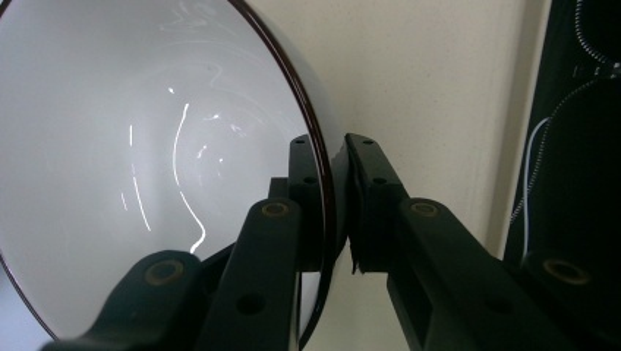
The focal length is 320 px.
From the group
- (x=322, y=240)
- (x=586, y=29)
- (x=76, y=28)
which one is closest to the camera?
(x=322, y=240)

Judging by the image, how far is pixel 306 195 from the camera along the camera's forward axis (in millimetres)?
83

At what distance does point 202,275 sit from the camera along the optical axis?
0.061 metres

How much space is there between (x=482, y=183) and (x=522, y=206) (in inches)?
0.98

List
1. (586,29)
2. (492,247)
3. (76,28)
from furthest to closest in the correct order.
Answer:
(492,247)
(586,29)
(76,28)

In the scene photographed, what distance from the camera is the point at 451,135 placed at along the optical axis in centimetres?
17.0

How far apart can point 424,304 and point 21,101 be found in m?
0.171

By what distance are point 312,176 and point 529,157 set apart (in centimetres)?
13.9

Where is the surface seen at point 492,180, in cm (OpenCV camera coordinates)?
(9.9, 0.3, 17.1)

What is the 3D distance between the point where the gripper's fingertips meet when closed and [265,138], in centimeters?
4.6

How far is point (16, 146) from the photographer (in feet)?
0.465

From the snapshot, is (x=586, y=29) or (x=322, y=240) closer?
(x=322, y=240)

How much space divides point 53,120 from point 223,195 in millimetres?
83

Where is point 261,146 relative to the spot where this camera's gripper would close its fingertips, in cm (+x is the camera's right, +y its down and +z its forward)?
(-2.8, -0.9, 4.0)

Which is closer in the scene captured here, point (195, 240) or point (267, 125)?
point (267, 125)

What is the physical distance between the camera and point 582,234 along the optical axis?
171 millimetres

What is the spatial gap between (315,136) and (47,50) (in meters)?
0.118

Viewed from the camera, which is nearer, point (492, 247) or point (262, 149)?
point (262, 149)

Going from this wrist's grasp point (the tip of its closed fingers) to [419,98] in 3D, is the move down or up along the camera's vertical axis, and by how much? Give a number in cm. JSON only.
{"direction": "up", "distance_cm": 3.6}

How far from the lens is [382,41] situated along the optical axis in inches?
6.46

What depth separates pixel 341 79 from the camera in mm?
172

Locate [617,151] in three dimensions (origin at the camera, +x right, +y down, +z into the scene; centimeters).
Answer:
(15.4, -1.2, 15.9)

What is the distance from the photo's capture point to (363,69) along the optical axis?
169mm

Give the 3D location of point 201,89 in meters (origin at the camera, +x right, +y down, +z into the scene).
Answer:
(-0.049, -0.038, 0.141)

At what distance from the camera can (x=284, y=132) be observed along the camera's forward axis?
13.7 cm

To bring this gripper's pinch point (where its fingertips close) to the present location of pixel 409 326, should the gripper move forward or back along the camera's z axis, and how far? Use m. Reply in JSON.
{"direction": "back", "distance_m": 0.039}

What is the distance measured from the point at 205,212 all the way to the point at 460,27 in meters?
0.162
